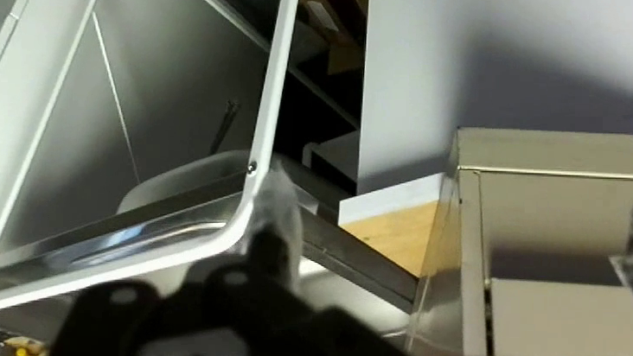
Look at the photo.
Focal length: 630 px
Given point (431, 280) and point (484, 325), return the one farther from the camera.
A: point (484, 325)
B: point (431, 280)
B
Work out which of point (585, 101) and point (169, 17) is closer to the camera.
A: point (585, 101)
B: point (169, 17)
A
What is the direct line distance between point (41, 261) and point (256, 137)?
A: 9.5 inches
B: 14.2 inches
B
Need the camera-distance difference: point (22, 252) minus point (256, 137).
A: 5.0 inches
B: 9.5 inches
B
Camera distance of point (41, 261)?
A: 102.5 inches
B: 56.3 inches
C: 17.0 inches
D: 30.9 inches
D
